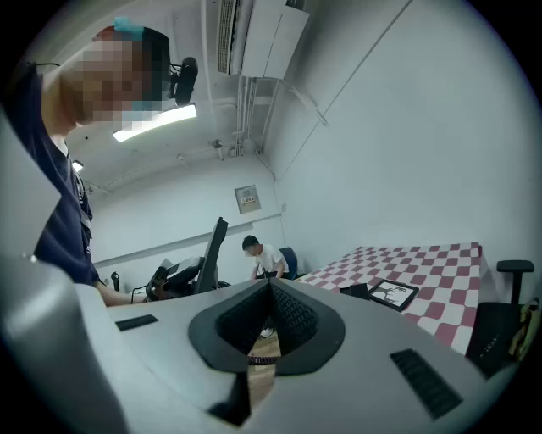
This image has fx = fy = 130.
[INFO] 3D dist the surface at (x=201, y=191) to the surface at (x=188, y=138): 3.7 ft
[INFO] the surface at (x=188, y=138) camera range: 6.6 ft
[INFO] farther target (the surface at (x=291, y=239), the surface at (x=341, y=243)): The surface at (x=291, y=239)
[INFO] front-most of the surface at (x=277, y=264), the surface at (x=201, y=191): The surface at (x=277, y=264)
[INFO] the surface at (x=246, y=145) z distance from camera: 8.6 ft
[INFO] sensor-to-surface at (x=260, y=208) distance: 9.0 ft
